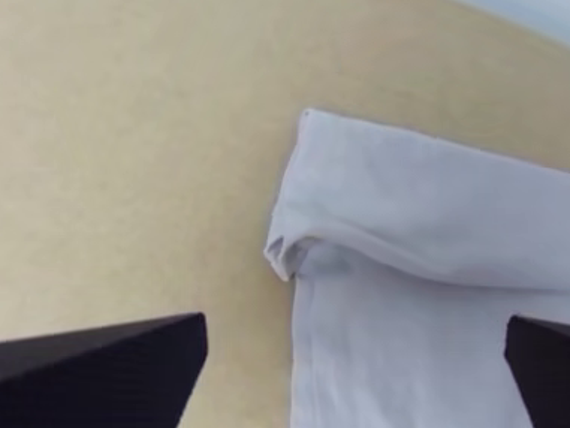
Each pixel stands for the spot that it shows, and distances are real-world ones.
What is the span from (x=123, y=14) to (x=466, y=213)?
0.259 m

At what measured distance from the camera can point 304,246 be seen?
0.266 metres

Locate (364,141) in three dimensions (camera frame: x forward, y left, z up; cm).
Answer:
(30.9, -4.8, 4.4)

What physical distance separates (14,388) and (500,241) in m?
0.292

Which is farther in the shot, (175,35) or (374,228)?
(175,35)

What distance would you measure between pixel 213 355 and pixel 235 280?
3.9 cm

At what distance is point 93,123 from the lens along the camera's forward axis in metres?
0.276

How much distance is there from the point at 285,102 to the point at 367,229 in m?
0.095

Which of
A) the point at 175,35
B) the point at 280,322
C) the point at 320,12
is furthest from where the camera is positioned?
the point at 320,12

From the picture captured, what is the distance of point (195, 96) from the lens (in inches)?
11.80

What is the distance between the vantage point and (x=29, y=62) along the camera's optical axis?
0.938ft

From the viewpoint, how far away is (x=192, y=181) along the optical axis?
0.272 meters

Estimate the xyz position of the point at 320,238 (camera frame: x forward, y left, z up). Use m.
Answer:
(0.270, -0.019, -0.013)

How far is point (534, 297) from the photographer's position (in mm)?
280

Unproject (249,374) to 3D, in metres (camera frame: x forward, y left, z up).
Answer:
(0.228, 0.018, -0.073)

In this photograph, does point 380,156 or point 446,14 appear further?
point 446,14

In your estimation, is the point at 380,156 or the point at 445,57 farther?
the point at 445,57

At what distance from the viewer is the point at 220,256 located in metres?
0.254

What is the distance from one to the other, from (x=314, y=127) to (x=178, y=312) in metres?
0.138

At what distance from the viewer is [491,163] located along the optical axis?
0.325 metres

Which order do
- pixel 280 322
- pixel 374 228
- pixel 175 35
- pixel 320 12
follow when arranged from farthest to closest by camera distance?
pixel 320 12
pixel 175 35
pixel 374 228
pixel 280 322

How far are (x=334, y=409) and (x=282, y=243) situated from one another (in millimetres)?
87

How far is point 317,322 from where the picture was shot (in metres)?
0.248
